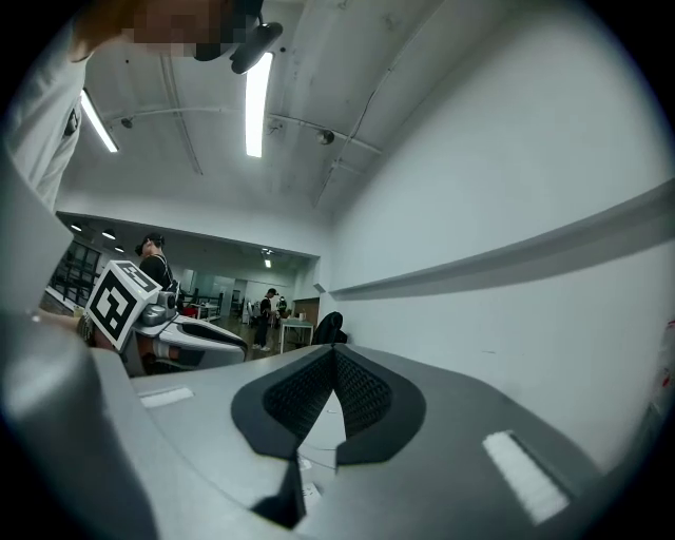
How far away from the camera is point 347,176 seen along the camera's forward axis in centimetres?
237.2

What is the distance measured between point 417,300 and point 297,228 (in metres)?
2.571

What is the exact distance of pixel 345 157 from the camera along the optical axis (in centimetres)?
199.7

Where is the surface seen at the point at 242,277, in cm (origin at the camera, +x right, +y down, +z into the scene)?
(-347.6, 40.2, 527.0)

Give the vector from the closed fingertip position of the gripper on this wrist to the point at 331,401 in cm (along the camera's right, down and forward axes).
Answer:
(-2.1, 60.8, 53.4)

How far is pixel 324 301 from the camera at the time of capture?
305.5 centimetres

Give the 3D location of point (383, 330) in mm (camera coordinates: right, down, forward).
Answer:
(463, 642, 1497)

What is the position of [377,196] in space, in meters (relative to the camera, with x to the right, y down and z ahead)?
(0.468, -0.829, 1.749)

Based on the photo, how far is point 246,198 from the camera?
2.754m

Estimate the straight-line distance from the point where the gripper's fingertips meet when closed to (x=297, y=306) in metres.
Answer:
5.827

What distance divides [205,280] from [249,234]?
421.6 centimetres

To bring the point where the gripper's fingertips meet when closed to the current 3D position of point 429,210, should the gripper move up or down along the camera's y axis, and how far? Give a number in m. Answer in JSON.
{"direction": "up", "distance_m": 0.455}

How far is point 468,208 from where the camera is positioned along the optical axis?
0.715 metres

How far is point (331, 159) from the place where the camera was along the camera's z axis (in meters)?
2.194

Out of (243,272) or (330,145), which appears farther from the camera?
(243,272)

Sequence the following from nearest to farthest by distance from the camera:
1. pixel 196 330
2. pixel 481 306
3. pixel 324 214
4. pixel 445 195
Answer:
pixel 196 330 < pixel 481 306 < pixel 445 195 < pixel 324 214

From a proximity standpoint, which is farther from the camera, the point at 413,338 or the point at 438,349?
the point at 413,338

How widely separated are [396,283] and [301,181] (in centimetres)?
251.1

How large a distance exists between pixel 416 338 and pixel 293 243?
2.569 metres

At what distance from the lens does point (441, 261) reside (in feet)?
2.834

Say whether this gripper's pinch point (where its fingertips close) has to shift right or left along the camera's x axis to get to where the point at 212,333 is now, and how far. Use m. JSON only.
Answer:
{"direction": "left", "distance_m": 0.172}

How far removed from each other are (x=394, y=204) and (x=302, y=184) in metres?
2.109

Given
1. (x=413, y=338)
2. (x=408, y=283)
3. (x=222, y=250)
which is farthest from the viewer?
(x=222, y=250)

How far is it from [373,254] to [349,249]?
2.226 feet

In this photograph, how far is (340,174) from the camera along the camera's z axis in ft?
7.645

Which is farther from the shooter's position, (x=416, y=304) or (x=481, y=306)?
(x=416, y=304)

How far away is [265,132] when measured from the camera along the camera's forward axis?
1.621 m
